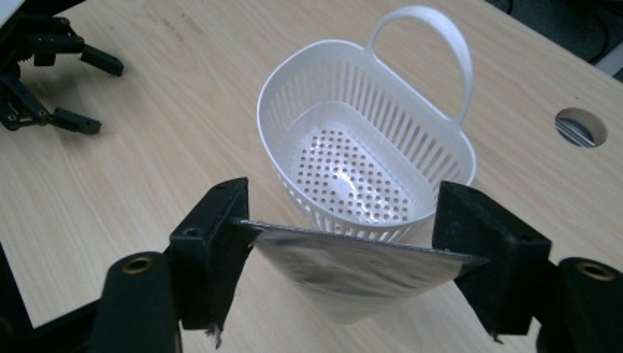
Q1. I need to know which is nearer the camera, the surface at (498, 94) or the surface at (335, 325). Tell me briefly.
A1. The surface at (335, 325) is nearer.

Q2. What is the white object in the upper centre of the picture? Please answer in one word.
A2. Basket

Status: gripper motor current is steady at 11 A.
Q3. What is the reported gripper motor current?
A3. 11 A

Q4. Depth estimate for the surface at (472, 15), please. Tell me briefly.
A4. Approximately 40.7 centimetres.

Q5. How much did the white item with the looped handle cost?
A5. The price cannot be determined from the photo.

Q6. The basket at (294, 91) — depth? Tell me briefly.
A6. Around 27.7 centimetres.

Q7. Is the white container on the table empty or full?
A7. The white container is empty.

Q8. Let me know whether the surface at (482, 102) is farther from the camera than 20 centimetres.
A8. yes

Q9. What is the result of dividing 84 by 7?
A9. Dividing 84 by 7 gives 12.

